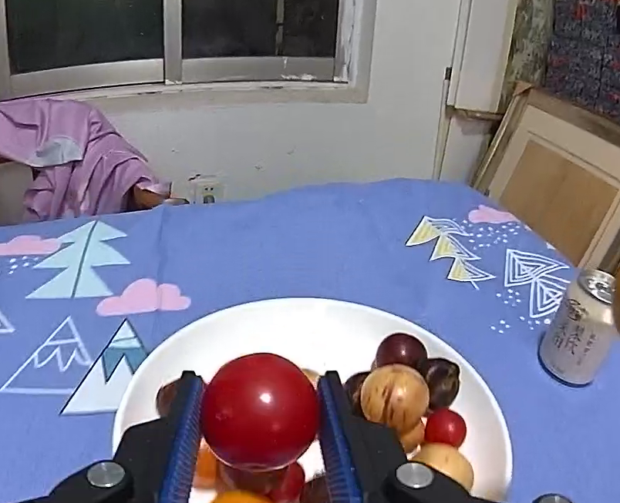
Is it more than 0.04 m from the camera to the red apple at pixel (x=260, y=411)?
yes
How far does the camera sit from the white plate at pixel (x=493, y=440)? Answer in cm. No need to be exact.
29 cm
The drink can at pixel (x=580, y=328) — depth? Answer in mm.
351 mm
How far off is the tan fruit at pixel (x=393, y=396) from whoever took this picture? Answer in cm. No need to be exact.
27 cm
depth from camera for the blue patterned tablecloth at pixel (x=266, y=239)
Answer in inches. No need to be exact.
21 in
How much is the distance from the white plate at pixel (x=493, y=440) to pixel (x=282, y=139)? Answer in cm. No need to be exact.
124 cm
